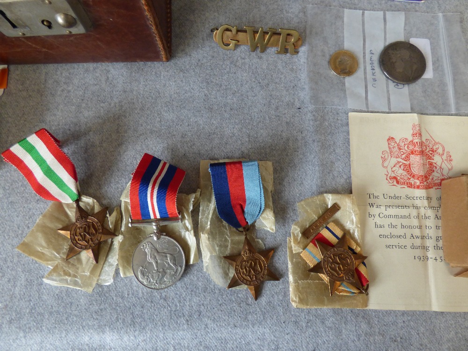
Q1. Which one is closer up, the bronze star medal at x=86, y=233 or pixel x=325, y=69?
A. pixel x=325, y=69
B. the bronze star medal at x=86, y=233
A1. B

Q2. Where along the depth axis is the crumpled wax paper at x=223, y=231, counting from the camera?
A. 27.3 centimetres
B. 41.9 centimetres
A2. A

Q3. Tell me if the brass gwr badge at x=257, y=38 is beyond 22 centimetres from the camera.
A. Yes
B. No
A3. A

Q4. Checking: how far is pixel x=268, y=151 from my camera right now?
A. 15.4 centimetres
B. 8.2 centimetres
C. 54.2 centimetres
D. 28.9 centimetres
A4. D

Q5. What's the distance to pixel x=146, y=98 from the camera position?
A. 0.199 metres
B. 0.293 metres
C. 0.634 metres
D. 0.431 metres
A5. B

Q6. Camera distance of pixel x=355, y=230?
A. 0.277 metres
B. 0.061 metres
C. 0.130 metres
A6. A

